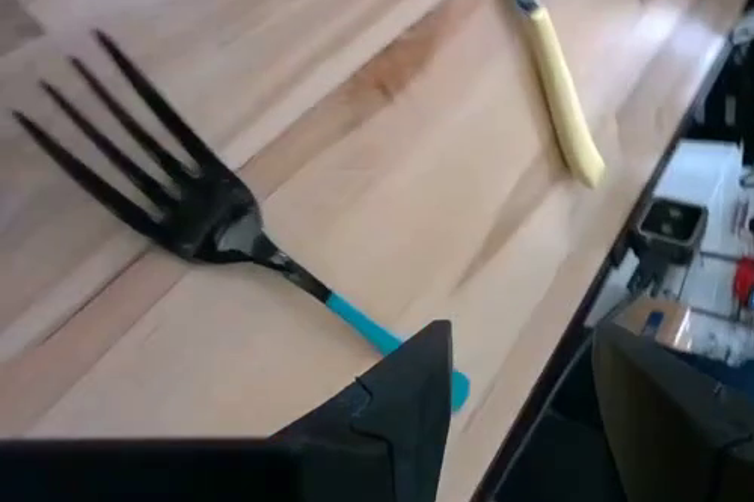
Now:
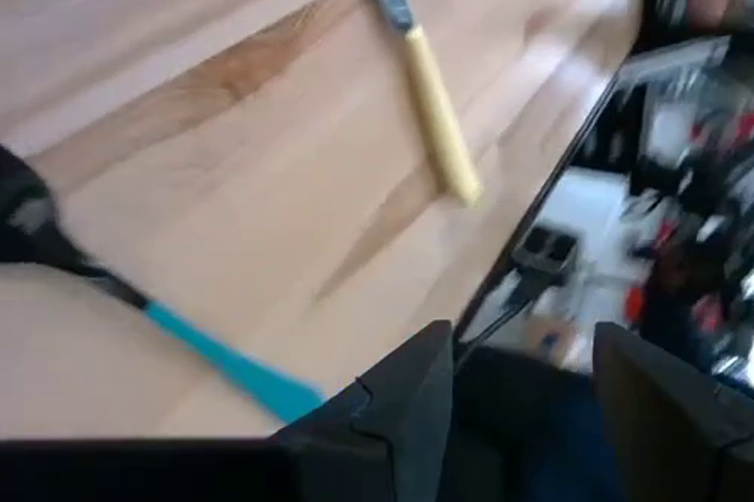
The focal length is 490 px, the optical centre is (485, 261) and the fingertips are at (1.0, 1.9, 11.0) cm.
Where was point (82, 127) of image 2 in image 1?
[273, 137]
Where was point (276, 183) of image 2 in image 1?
[422, 176]
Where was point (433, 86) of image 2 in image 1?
[556, 66]
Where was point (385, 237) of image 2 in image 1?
[515, 222]
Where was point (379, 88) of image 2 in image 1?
[507, 72]
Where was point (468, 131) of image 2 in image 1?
[588, 108]
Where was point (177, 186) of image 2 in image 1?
[343, 186]
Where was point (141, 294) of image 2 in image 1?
[322, 287]
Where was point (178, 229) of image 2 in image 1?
[347, 226]
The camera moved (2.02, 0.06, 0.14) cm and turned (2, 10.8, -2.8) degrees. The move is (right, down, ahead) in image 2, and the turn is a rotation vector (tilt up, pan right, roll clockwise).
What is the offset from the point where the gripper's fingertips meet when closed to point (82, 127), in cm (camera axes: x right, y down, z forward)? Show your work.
Same point in image 1: (273, 137)
Lens distortion: small
Corrected for the turn = (273, 137) rotated by (-2, -10.8, 2.8) degrees = (162, 129)
Shift in x = 162 − 82 = 80 px
Pixels from centre = 162 − 485 = -323 px
Depth = (focal length × move right − pixels from centre × move ahead) / shift = (490 × 2.02 − (-323) × 0.14) / 80 = (989.8 − (-45.22)) / 80 = 1035.02 / 80 = 12.9 cm
Right of the camera ≈ -10.8 cm
Down from the camera ≈ -3.6 cm
Offset = (right, down, depth) − fingertips = (-10.8, -3.6, 12.9) − (1.0, 1.9, 11.0) = (-11.8, -5.5, 1.9) cm
Between the fingers? no
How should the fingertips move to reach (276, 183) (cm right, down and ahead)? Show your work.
Same point in image 1: (422, 176)
Lens distortion: small
Corrected for the turn = (422, 176) rotated by (-2, -10.8, 2.8) degrees = (329, 185)
Shift in x = 329 − 276 = 53 px
Pixels from centre = 329 − 485 = -156 px
Depth = (focal length × move right − pixels from centre × move ahead) / shift = (490 × 2.02 − (-156) × 0.14) / 53 = (989.8 − (-21.84)) / 53 = 1011.64 / 53 = 19.1 cm
Right of the camera = (x − centre x) × depth / focal length = (276 − 485) × 19.1 / 490 = -8.1 cm
Down from the camera = (y − centre y) × depth / focal length = (183 − 261) × 19.1 / 490 = -3.0 cm
Offset = (right, down, depth) − fingertips = (-8.1, -3.0, 19.1) − (1.0, 1.9, 11.0) = (-9.1, -4.9, 8.1) cm
Between the fingers? no
